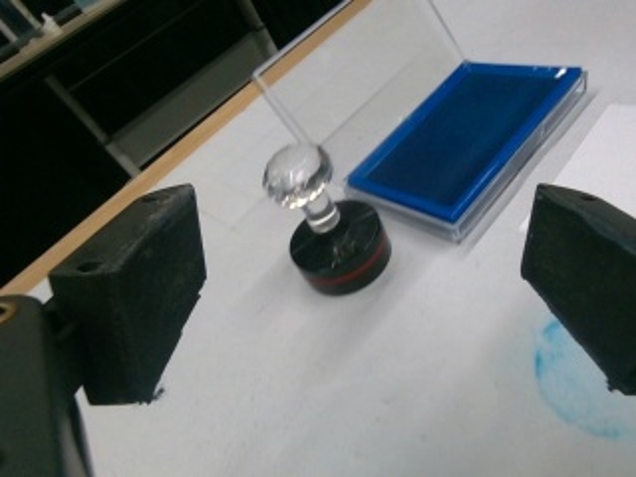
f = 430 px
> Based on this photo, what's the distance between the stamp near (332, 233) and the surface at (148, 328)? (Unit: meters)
0.153
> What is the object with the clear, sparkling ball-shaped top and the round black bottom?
It's a stamp with a clear faceted handle.
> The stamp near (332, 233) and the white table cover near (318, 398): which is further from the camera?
stamp
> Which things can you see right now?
I can see a stamp, an open ink pad, a white tabletop, a blue mark and my gripper fingers.
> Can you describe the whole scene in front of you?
I'm looking at a white tabletop between my two black gripper fingers. A stamp with a clear faceted handle and a black round base stands next to an open blue ink pad in a clear case. There is a pale blue mark on the right, and the background beyond the wood-coloured table edge is dark.
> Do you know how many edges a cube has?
A cube has twelve edges.
